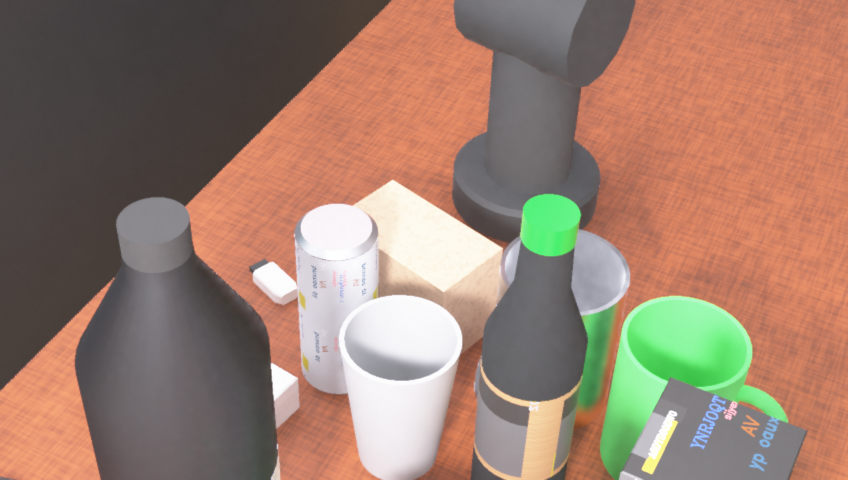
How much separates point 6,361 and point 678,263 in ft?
2.244

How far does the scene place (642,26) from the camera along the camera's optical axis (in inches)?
47.99

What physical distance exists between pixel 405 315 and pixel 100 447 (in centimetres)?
25.9

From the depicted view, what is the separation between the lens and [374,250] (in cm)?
78.1

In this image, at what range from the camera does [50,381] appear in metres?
0.855

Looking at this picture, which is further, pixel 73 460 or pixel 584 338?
pixel 73 460

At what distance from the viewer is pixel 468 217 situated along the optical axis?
3.218 ft

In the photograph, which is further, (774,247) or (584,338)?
(774,247)

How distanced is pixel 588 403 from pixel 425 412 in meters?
0.133

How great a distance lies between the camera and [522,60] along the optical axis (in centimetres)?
88.7

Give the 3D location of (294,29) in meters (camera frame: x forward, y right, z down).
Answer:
(1.576, -0.165, -0.268)

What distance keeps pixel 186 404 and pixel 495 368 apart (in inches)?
8.69

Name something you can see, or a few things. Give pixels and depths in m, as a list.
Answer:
- cup (399,408): 0.738 m
- bottle (533,355): 0.684 m

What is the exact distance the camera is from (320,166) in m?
1.040

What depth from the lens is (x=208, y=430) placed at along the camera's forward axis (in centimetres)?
54.4

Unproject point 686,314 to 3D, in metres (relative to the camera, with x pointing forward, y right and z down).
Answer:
(0.787, 0.167, 0.047)

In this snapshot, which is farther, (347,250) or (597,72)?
(597,72)

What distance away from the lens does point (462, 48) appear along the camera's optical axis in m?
1.180
